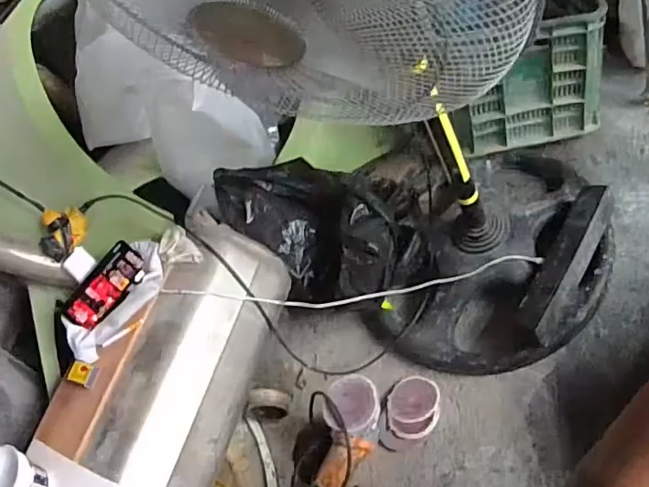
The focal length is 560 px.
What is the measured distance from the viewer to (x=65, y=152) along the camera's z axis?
0.933 meters

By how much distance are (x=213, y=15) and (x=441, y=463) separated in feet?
2.500

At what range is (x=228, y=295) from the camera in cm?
91.5

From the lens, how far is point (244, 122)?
1080 millimetres

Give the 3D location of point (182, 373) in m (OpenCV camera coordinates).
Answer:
(-0.220, 0.206, 0.842)

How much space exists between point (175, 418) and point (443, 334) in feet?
1.571

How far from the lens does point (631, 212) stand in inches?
38.39

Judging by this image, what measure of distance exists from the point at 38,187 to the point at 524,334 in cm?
87.9

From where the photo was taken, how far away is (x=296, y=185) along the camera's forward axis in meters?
1.037

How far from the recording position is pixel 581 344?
0.875 m

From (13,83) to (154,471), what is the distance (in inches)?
28.26

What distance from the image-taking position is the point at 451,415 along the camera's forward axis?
0.912 meters

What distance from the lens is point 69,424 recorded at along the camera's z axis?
2.625 feet

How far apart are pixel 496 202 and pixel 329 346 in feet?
1.390

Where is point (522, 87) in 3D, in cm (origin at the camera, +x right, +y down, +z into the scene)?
(39.9, -30.5, 104.5)

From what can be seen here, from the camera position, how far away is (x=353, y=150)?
125.0cm

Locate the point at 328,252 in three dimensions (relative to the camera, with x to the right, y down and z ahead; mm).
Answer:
(8, 18, 1064)
